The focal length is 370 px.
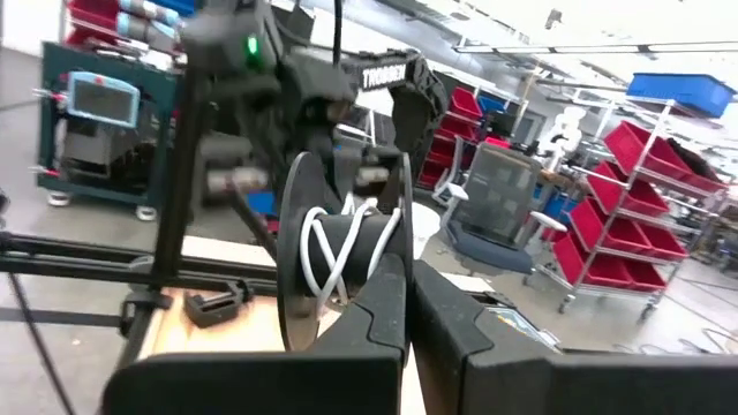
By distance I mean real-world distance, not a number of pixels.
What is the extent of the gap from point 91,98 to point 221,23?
2.100m

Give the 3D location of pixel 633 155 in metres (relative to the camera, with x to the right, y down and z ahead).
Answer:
(1.975, -0.410, 2.781)

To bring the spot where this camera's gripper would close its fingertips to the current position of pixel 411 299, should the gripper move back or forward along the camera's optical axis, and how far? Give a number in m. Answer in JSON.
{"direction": "back", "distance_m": 0.021}

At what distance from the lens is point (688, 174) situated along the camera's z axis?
9.474ft

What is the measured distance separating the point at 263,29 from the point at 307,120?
0.087 m

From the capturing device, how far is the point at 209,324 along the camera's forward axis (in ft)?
1.740

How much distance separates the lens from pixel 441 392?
0.070 meters

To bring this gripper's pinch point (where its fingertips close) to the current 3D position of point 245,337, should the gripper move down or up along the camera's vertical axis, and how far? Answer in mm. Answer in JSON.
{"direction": "down", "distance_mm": 165}

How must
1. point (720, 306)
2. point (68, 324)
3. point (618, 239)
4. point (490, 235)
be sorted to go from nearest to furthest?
point (68, 324)
point (490, 235)
point (618, 239)
point (720, 306)

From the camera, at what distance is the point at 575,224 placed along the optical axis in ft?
10.370

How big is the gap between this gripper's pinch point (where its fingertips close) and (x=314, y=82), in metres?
0.227

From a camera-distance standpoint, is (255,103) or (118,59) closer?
(255,103)

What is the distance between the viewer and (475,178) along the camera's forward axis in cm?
271.5

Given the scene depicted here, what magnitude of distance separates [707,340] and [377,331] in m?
4.684

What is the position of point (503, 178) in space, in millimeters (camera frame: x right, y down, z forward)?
(975, -232, 2743)

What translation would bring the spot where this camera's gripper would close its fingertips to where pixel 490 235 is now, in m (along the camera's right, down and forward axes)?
(0.799, 0.158, 2.410)

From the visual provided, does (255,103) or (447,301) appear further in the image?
(255,103)

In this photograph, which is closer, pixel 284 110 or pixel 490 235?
pixel 284 110

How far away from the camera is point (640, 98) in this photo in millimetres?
2866

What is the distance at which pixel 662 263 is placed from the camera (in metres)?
3.207

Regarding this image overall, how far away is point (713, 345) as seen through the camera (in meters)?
3.337

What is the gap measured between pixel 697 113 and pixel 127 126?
12.331 ft

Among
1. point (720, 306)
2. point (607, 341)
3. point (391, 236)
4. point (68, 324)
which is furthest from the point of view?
point (720, 306)

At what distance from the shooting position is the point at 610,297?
3658mm

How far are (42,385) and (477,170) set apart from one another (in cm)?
254.3

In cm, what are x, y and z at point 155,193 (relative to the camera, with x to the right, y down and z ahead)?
(-131.3, -10.1, 226.0)

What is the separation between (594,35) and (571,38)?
0.289 m
